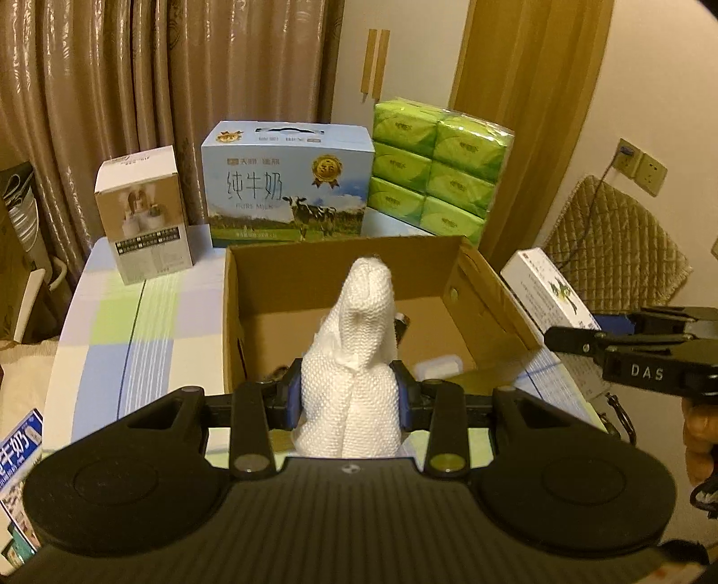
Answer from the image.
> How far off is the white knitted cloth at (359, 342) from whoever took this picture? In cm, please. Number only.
12.1
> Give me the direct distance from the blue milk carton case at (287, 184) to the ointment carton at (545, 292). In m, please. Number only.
0.409
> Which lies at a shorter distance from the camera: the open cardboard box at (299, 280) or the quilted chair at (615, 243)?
open cardboard box
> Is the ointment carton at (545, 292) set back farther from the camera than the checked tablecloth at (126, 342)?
No
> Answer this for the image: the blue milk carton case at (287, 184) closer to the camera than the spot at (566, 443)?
No
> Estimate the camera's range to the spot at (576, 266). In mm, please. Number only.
789
